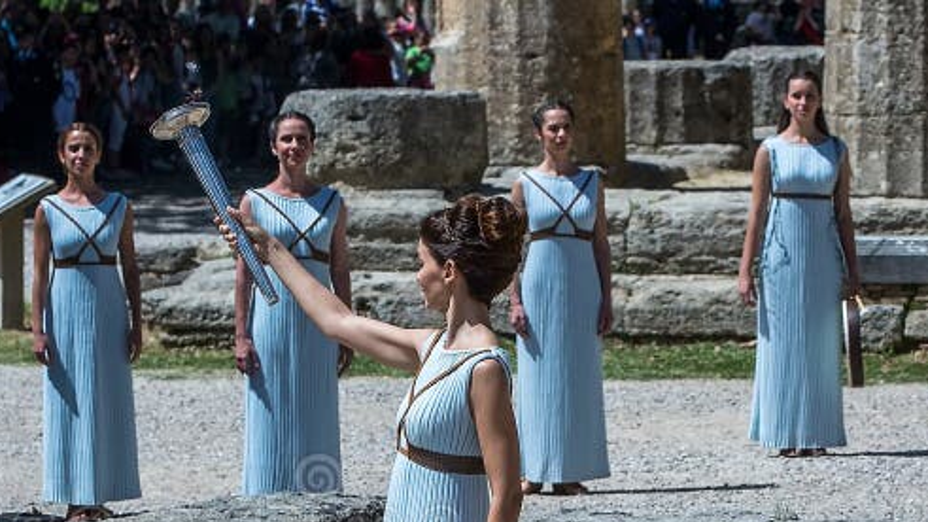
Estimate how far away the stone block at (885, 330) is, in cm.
2491.8
